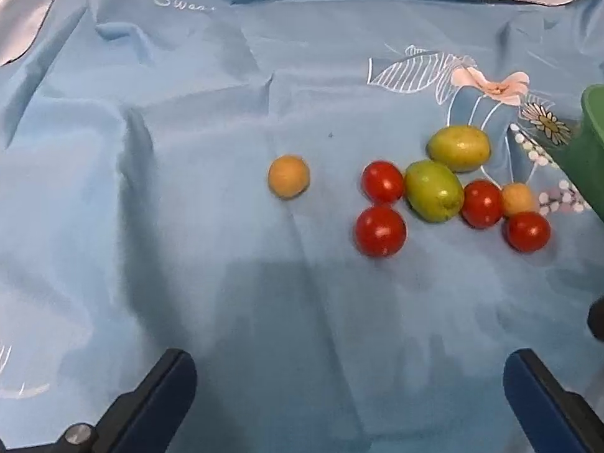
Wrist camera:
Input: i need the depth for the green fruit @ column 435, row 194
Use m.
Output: Depth: 0.223 meters.
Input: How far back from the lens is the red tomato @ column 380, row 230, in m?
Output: Looks like 0.204 meters.
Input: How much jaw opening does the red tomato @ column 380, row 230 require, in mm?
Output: That'd be about 29 millimeters.
